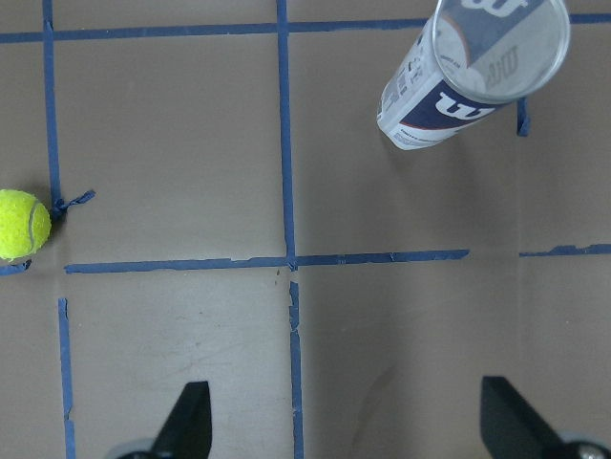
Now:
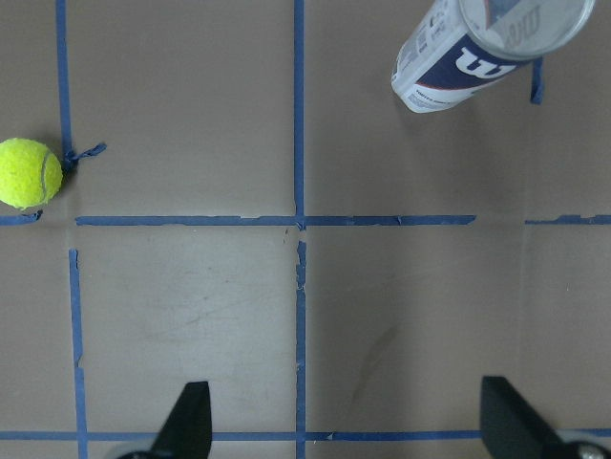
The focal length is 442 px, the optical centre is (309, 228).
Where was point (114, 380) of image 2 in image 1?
[105, 432]
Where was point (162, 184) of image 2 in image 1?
[152, 229]
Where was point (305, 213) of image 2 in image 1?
[297, 253]
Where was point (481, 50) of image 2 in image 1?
[459, 95]
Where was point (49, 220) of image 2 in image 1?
[37, 269]
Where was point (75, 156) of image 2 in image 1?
[64, 204]
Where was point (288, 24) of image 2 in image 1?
[273, 68]
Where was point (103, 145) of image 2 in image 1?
[92, 193]
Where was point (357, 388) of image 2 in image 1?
[356, 433]
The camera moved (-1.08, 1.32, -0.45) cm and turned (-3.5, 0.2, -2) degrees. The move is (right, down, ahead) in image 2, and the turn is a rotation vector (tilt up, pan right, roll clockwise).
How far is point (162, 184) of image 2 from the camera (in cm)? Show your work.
Same point in image 1: (152, 229)
Lens distortion: small
Without the rotation = (152, 229) rotated by (3.5, -0.2, 2) degrees = (150, 196)
Disparity in x = 150 − 162 = -12 px
Pixels from centre = 150 − 309 = -159 px
Depth = (focal length × move right − pixels from centre × move ahead) / disparity = (442 × (-1.08) − (-159) × (-0.45)) / (-12) = (-477.36 − 71.55) / (-12) = -548.91 / (-12) = 45.7 cm
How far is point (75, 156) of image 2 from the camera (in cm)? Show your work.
Same point in image 1: (64, 204)
Lens distortion: small
Without the rotation = (64, 204) rotated by (3.5, -0.2, 2) degrees = (62, 168)
Disparity in x = 62 − 75 = -13 px
Pixels from centre = 62 − 309 = -247 px
Depth = (focal length × move right − pixels from centre × move ahead) / disparity = (442 × (-1.08) − (-247) × (-0.45)) / (-13) = (-477.36 − 111.15) / (-13) = -588.51 / (-13) = 45.3 cm
